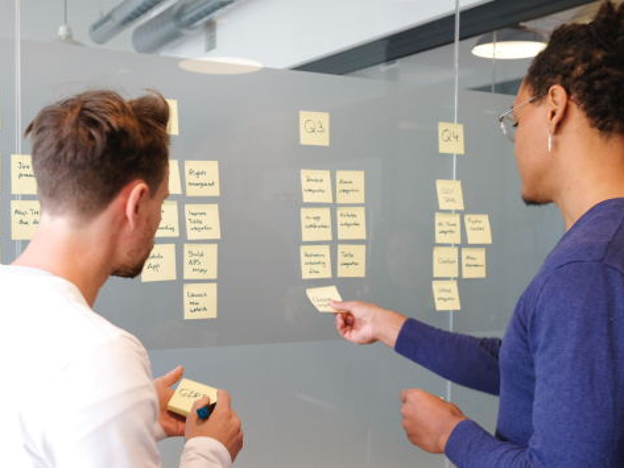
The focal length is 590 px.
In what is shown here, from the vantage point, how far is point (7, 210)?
5.21ft

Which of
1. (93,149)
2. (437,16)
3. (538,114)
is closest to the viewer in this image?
(93,149)

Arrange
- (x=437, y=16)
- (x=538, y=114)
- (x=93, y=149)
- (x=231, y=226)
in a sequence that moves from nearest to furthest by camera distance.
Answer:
(x=93, y=149)
(x=538, y=114)
(x=231, y=226)
(x=437, y=16)

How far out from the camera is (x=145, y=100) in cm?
104

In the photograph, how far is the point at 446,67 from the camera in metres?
2.27

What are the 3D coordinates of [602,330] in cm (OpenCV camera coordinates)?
(41, 14, 85)

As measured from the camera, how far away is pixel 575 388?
0.86 meters

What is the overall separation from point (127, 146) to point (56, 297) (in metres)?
0.28

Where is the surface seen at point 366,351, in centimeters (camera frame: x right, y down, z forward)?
(19, 42, 214)

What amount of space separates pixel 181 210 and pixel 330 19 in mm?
872

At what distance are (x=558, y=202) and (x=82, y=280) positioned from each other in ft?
2.83

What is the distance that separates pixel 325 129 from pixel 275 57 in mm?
295

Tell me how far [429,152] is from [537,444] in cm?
147

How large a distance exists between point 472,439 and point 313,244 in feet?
3.37

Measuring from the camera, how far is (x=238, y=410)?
6.29ft

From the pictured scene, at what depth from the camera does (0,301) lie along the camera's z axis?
831 mm

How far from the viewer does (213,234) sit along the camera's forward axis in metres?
1.84

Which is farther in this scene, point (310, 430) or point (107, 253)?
point (310, 430)

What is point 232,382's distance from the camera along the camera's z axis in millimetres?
1900

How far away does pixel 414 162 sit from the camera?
2212mm

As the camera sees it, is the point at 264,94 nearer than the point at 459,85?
Yes

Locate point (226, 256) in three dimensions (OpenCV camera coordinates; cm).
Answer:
(-27, 7, 187)

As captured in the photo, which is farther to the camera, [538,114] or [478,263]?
[478,263]
